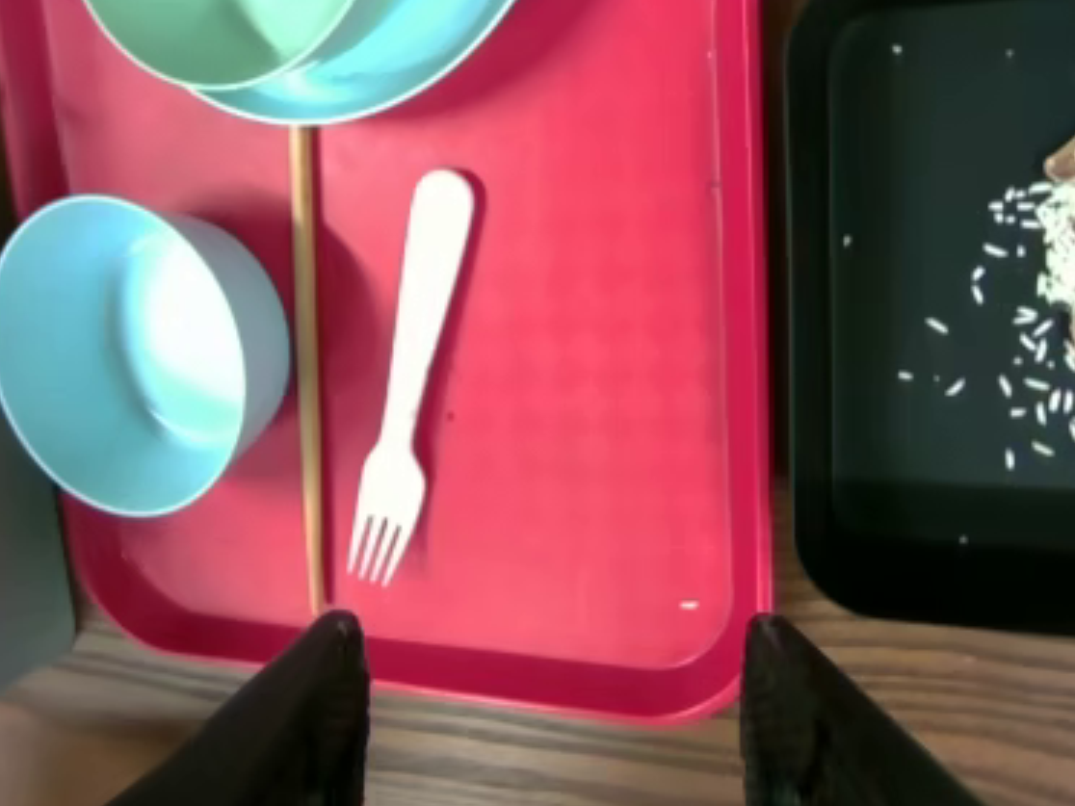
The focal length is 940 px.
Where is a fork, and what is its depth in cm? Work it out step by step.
Position in the image: (391, 501)
Edge pixels: (376, 580), (447, 170)
Span in the image = sqrt((447 - 376)^2 + (580 - 170)^2) = 416 px
Physical span: about 16.1 cm
Depth = focal length * physical span / span in the image = 940 * 16.1 / 416 = 36.4 cm
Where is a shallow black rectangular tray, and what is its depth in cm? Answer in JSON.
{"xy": [943, 36], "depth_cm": 27.2}
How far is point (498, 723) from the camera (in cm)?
36.8
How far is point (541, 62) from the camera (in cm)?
31.3
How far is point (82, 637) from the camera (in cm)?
44.1
